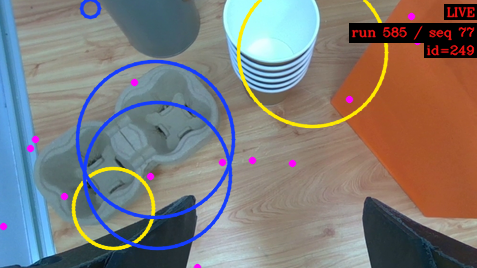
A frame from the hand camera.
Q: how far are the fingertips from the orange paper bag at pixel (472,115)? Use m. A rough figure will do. Approx. 0.18 m.
